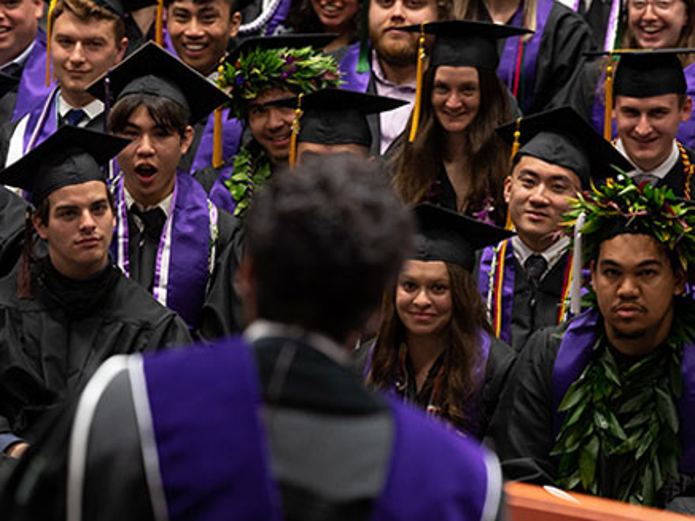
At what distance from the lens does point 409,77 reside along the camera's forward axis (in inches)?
539

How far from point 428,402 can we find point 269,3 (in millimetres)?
6357

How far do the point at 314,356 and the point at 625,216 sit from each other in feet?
17.6

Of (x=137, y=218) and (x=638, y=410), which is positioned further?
(x=137, y=218)

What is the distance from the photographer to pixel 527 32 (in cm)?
1239

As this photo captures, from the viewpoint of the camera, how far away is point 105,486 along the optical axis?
384cm

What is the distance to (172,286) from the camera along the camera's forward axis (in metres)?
11.6

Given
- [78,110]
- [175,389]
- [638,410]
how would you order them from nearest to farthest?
[175,389] < [638,410] < [78,110]

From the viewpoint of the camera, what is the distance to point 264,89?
12.8m

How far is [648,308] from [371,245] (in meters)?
5.35

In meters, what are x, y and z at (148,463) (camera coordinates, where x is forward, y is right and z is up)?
(3.84, -0.24, -0.24)

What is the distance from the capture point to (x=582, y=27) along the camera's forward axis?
47.2 feet

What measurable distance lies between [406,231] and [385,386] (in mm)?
6118

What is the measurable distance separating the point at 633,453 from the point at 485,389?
0.88 metres

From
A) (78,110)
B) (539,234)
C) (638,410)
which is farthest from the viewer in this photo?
(78,110)

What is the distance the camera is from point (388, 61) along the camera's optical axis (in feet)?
44.5

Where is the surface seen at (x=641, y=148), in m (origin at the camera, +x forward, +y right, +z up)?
(12.18, 1.13, 0.43)

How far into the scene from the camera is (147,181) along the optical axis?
11.7 meters

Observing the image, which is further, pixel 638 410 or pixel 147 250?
pixel 147 250

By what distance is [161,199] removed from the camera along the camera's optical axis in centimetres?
1177

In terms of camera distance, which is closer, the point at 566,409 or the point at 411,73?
the point at 566,409

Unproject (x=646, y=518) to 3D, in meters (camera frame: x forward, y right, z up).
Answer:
(5.31, 0.50, -0.43)

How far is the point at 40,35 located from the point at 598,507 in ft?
33.0
